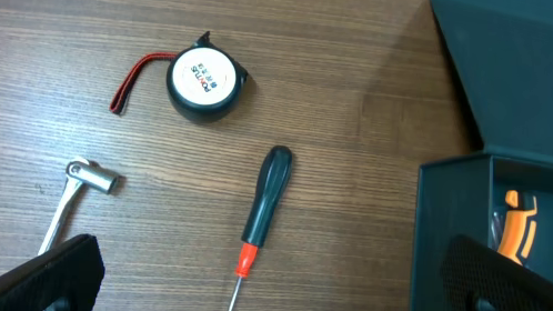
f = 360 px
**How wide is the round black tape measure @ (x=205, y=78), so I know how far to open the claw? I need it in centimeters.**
5.3 cm

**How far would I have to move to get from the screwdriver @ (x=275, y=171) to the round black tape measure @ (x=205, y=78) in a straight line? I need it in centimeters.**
8.5 cm

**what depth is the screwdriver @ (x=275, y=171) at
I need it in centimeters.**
26.8 cm

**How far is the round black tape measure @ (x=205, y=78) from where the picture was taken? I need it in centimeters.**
25.6 cm

